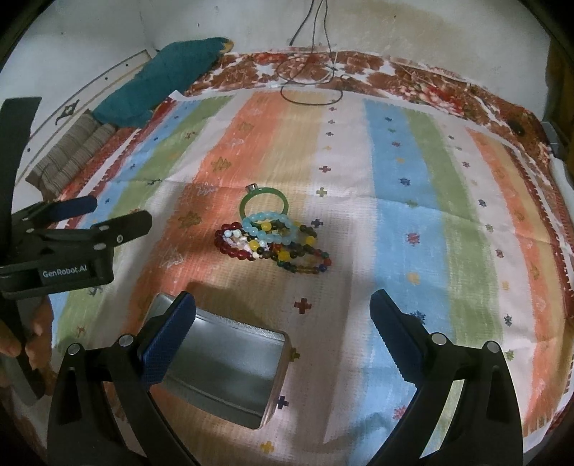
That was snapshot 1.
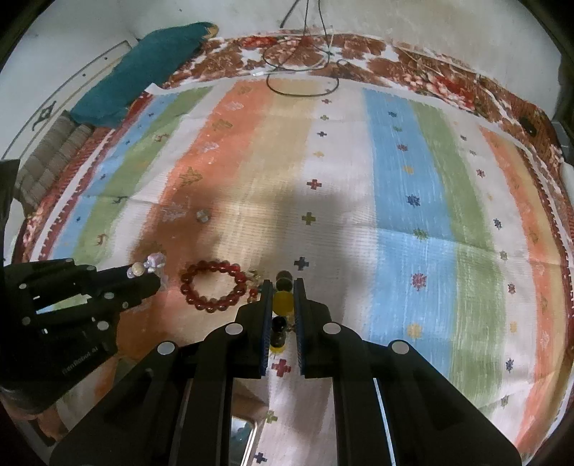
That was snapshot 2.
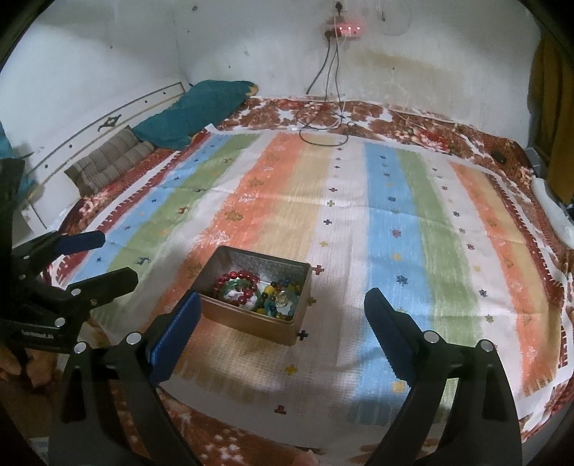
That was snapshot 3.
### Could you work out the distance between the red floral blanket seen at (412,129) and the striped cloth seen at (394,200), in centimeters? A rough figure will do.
56

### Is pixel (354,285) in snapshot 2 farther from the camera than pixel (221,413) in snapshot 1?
yes

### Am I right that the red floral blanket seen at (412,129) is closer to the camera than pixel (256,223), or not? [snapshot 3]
no

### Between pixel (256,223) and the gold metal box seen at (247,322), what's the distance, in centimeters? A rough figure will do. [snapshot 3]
23

